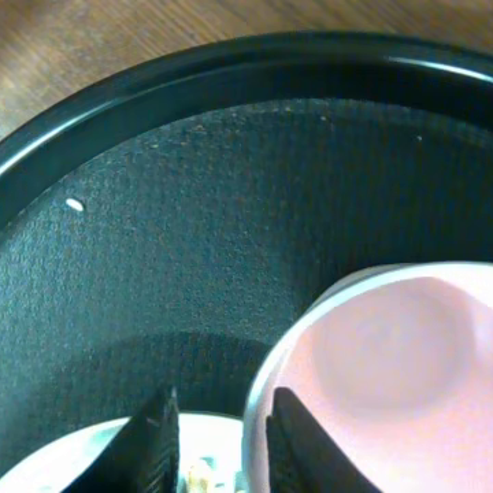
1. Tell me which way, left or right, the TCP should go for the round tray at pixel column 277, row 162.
Right.
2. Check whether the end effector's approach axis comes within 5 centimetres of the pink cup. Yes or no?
No.
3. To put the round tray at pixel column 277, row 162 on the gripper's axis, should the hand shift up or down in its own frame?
Up.
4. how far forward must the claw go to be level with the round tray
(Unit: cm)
9.0 centimetres.
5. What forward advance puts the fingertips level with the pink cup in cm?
4.6 centimetres.
